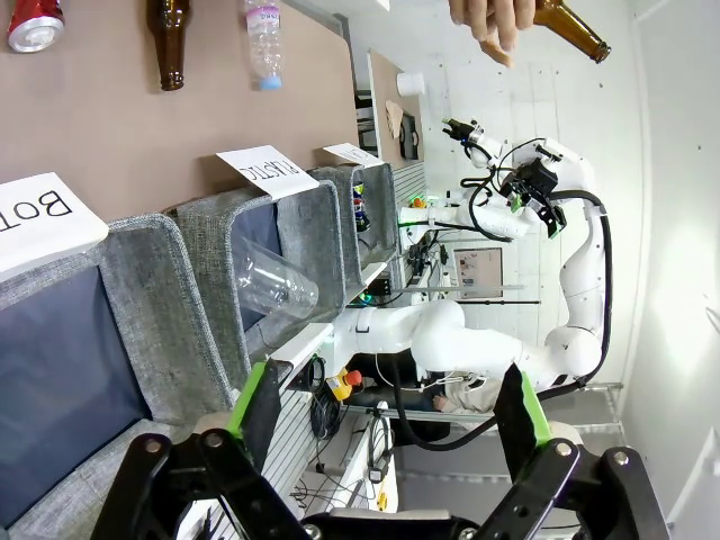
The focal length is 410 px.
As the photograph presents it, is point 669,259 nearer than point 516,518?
No

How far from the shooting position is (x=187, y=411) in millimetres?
374

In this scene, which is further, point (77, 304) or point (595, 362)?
point (595, 362)

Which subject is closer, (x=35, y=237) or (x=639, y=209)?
(x=35, y=237)

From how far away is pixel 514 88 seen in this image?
2219 mm

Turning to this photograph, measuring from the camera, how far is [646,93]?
2.008m

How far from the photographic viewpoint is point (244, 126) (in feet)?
1.883

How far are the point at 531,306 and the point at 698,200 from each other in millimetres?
1377

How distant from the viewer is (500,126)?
2.339 m

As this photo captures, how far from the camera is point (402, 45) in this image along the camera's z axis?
2.263 m

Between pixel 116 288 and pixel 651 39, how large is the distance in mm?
2889

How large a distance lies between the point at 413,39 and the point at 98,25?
94.70 inches

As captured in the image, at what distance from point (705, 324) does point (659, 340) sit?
23.66 inches

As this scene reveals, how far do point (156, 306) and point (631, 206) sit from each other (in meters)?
2.884

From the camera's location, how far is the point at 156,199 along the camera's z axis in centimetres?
41.2

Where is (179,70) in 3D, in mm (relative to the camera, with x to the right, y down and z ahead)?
(-222, -258, 392)

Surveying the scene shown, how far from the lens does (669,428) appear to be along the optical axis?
2078 millimetres

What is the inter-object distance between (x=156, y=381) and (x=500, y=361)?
26.90 inches

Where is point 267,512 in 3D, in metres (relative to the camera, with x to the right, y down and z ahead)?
(-0.022, 0.048, 0.077)

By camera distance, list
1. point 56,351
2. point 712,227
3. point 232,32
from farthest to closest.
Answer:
1. point 712,227
2. point 232,32
3. point 56,351

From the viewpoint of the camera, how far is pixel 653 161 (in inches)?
84.78

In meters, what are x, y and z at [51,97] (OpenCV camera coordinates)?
(-0.295, -0.180, 0.263)

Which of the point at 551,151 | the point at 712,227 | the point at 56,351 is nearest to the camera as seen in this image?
the point at 56,351
